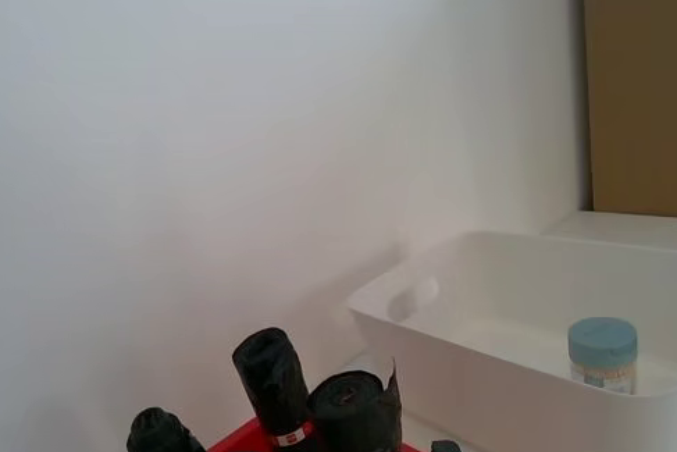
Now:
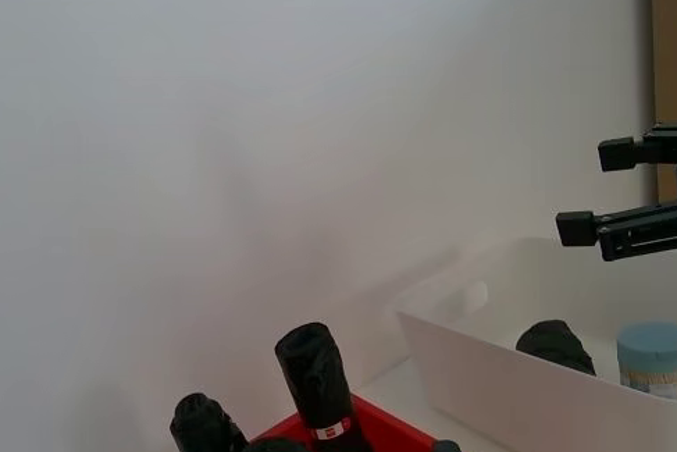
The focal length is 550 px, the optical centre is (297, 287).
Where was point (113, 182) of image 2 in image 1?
[52, 185]
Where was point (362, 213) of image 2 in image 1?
[313, 212]
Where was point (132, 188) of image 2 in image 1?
[74, 191]
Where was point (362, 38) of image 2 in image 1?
[309, 33]
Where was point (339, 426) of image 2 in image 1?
[300, 431]
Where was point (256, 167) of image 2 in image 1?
[205, 167]
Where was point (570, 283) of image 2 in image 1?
[518, 276]
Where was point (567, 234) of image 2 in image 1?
moved
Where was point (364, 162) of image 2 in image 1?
[315, 159]
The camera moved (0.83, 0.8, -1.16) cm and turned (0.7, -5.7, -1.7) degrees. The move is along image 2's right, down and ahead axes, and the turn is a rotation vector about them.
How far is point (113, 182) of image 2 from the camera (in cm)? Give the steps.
In image 1: (52, 185)
Lens distortion: small
Corrected for the turn = (52, 185) rotated by (-0.7, 5.7, 1.7) degrees = (118, 189)
Parallax in y = 189 - 182 = 7 px, too small to triangulate
Depth ≈ 47.1 cm
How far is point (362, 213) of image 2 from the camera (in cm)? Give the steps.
In image 1: (313, 212)
Lens distortion: small
Corrected for the turn = (313, 212) rotated by (-0.7, 5.7, 1.7) degrees = (370, 220)
Parallax in x = 370 - 362 = 8 px, too small to triangulate
Depth ≈ 59.6 cm
